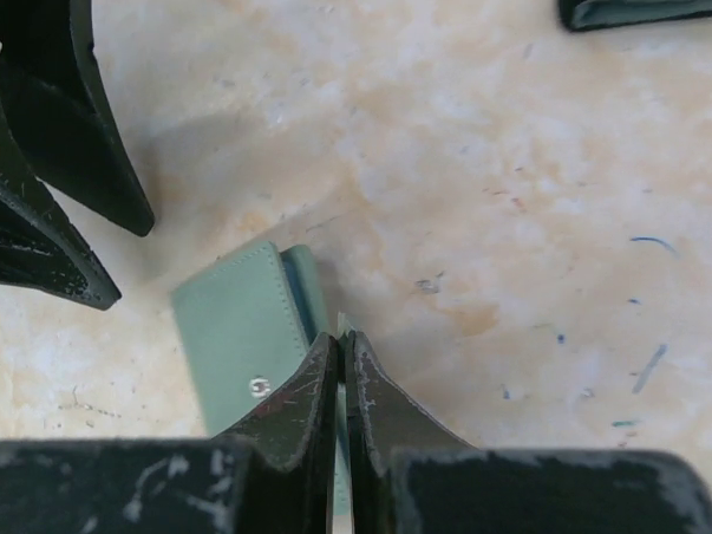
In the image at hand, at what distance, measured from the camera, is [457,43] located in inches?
9.46

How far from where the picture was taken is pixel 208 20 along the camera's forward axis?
0.255m

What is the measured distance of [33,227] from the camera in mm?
171

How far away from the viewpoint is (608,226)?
0.739 feet

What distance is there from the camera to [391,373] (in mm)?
229

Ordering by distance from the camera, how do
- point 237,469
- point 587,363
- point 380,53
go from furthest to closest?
point 380,53 → point 587,363 → point 237,469

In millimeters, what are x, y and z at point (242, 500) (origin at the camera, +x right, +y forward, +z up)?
(-7, 33, -15)

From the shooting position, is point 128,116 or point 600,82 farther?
point 128,116

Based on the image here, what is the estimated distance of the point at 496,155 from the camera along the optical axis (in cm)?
23.4

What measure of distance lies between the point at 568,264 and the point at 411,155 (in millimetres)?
86

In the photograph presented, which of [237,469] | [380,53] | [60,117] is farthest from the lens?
[380,53]

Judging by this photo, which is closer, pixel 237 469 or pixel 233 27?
pixel 237 469

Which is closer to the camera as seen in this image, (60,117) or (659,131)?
(60,117)

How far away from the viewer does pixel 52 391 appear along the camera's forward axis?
9.69 inches

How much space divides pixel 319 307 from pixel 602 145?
5.77 inches

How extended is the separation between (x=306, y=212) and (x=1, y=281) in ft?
0.407

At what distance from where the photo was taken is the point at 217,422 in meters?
0.209

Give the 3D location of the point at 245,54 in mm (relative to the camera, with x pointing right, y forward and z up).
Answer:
(-55, 251, 104)

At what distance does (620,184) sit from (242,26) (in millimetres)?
194

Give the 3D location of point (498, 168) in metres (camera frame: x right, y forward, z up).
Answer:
(0.065, 0.233, 0.045)

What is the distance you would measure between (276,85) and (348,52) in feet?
0.125

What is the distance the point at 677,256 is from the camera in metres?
0.221

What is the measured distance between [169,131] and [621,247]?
0.718ft
